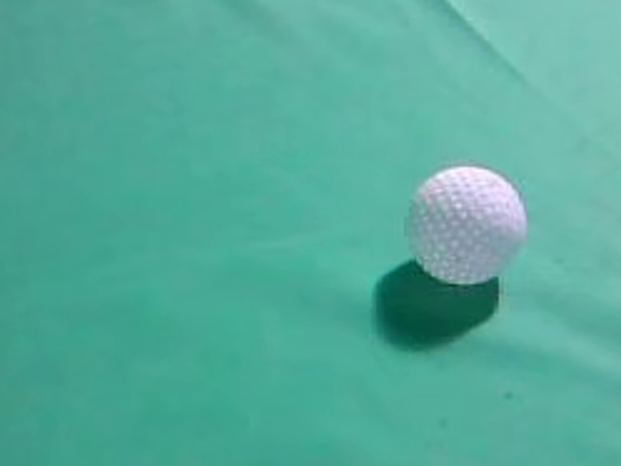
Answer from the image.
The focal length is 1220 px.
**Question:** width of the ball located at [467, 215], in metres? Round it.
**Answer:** 0.04 metres

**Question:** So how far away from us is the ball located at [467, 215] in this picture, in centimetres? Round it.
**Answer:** 40 centimetres

